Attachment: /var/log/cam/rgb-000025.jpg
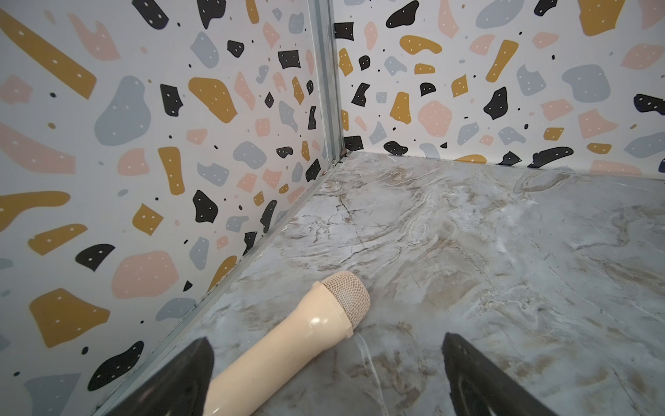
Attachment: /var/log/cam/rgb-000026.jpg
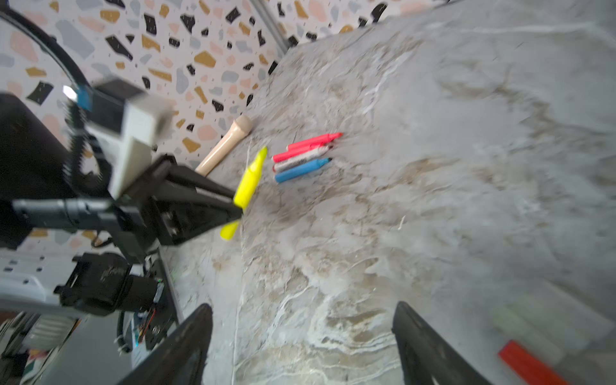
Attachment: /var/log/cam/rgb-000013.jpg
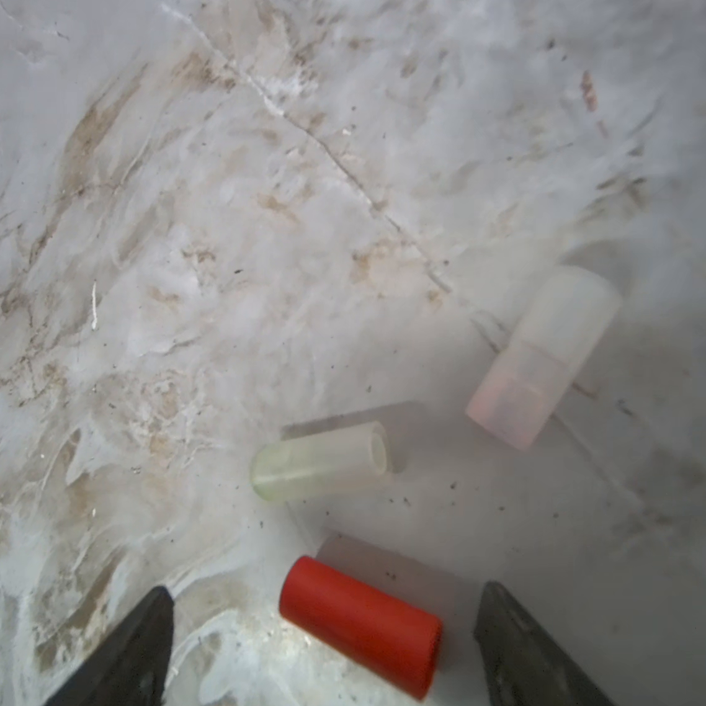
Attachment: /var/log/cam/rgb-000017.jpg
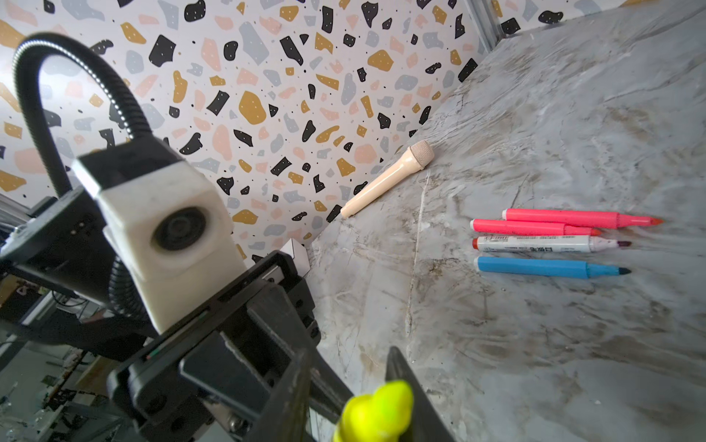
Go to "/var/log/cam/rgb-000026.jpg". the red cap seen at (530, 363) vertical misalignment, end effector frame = 7.6 centimeters down.
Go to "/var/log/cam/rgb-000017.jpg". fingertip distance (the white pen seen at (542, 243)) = 25.2 centimeters.
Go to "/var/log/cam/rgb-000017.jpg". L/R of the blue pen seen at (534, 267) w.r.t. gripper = Right.
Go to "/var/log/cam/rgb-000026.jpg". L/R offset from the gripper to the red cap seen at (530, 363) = 15.4 centimeters to the right.
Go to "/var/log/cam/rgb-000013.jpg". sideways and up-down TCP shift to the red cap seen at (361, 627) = 0.8 centimeters to the right and 0.5 centimeters down.
